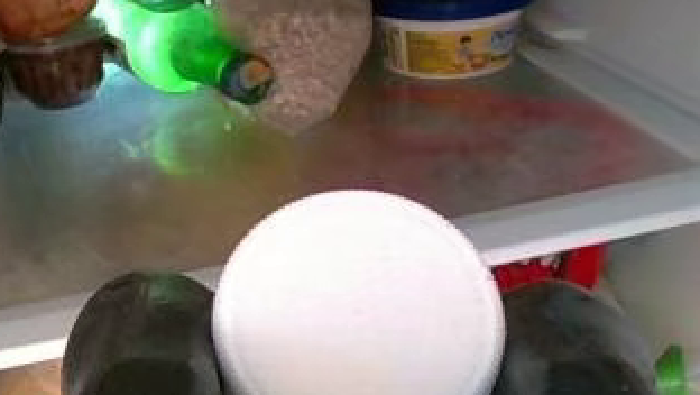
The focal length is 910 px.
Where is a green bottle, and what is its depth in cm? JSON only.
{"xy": [173, 46], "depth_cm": 60.1}
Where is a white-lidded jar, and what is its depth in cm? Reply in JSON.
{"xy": [357, 326], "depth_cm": 8.9}
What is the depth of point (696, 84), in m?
0.48
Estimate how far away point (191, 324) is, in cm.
9.3
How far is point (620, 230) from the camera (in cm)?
42.0
